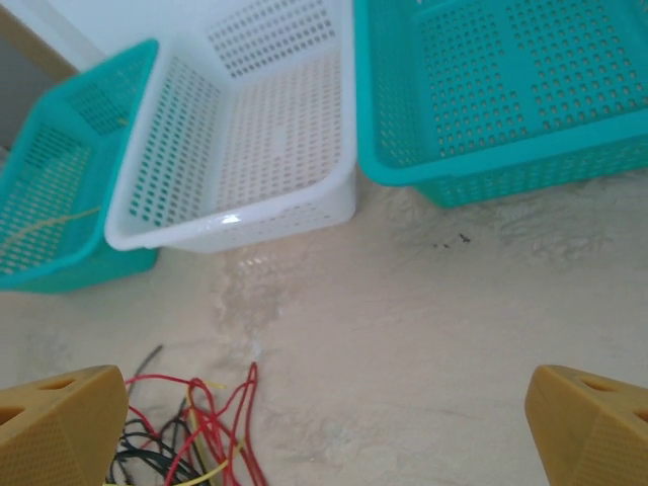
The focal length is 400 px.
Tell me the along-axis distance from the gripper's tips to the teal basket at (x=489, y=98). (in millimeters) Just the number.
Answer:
343
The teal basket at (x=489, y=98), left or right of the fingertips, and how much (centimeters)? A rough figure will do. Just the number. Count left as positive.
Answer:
-16
